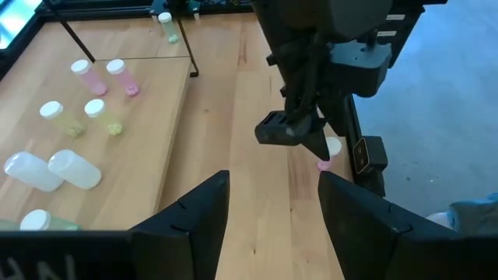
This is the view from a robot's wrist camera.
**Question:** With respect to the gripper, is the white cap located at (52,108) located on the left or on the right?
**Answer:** Left.

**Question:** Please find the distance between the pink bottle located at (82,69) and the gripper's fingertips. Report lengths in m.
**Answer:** Approx. 0.420 m.

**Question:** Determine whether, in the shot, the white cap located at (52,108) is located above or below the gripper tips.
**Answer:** Above.

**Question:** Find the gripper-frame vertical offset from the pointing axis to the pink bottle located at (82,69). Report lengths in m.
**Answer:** Up 0.029 m.

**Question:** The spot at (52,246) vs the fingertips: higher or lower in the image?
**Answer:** Lower.

